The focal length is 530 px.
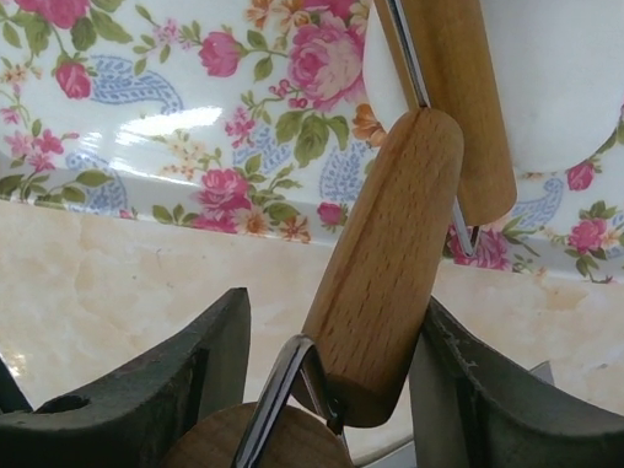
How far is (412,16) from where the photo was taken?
164mm

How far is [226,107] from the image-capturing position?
0.659 ft

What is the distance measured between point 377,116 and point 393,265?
0.289 ft

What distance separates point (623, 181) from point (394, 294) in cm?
15.0

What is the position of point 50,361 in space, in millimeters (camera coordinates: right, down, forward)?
(-129, 63, 269)

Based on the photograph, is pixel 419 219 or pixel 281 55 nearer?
pixel 419 219

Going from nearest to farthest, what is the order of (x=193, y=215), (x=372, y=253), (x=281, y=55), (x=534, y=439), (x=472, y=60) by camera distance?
(x=534, y=439) < (x=372, y=253) < (x=472, y=60) < (x=281, y=55) < (x=193, y=215)

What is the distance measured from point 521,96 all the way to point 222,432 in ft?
0.533

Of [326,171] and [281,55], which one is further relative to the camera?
[326,171]

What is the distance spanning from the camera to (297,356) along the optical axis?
10.4 cm

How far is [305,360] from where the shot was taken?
0.353 ft

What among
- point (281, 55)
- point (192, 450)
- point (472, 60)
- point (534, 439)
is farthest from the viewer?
point (281, 55)

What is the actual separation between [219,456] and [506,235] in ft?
0.605

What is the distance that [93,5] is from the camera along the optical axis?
0.182m

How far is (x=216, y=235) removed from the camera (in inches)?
9.06

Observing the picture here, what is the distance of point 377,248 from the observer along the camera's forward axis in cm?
13.4

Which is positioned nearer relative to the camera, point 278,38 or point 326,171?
point 278,38

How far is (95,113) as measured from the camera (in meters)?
0.202

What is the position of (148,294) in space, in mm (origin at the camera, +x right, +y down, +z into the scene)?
(-75, 28, 249)

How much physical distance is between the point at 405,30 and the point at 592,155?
0.102 metres

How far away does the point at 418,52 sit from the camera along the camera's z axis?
17.0 centimetres

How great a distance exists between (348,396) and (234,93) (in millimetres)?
125

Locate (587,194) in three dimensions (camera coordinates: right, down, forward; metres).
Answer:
(0.120, -0.017, 0.223)
